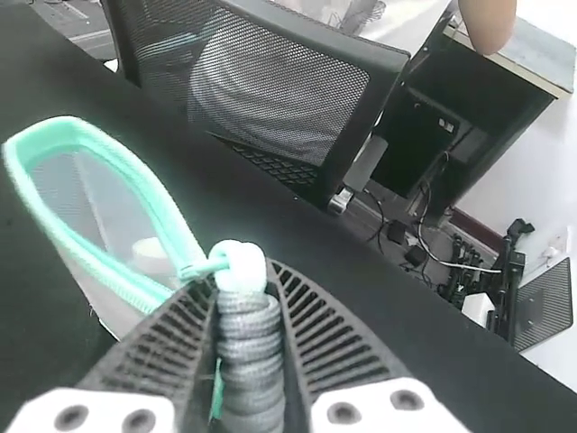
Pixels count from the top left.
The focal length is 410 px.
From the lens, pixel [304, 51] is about 49.5 cm away.
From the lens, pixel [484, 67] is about 109.5 cm away.
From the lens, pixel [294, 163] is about 64.9 cm away.
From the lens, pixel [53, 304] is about 33.1 cm away.
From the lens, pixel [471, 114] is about 119.4 cm away.
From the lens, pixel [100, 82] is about 53.6 cm away.
